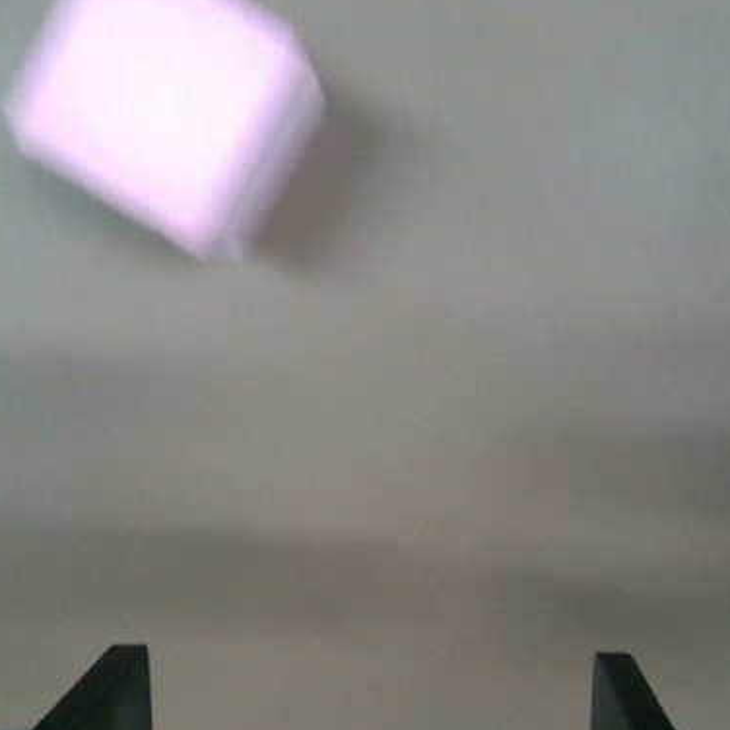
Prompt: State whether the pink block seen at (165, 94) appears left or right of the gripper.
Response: left

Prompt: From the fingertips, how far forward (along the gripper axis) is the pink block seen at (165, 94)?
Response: 5.0 cm

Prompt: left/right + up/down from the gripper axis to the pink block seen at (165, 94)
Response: 5.8 cm to the left / 14.2 cm up

